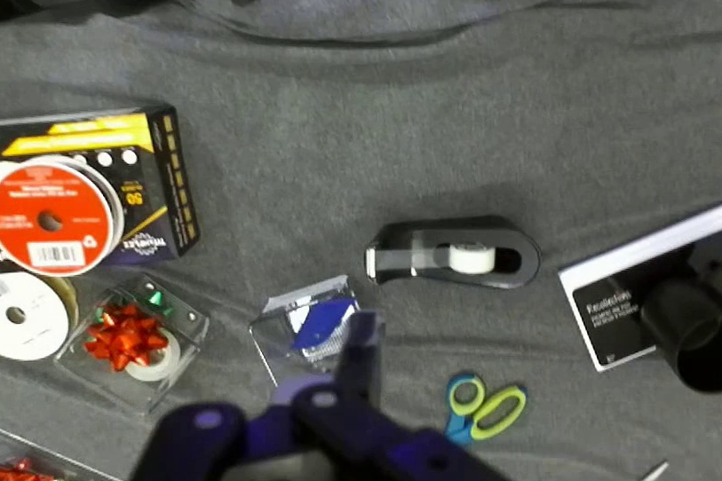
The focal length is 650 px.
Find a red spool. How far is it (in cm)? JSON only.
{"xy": [53, 196], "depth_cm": 53.5}
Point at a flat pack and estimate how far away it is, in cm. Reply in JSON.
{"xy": [610, 327], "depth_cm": 68.7}
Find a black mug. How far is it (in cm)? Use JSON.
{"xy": [686, 324], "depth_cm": 59.3}
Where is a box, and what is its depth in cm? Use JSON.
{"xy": [144, 159], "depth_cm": 55.7}
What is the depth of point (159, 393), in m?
0.70
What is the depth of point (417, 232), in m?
0.62
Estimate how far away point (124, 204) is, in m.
0.57
